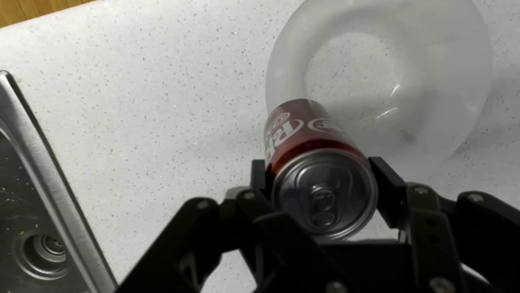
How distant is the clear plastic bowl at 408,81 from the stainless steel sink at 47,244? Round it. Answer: It's about 29 inches.
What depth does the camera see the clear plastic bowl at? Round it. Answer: It's about 13 inches away.
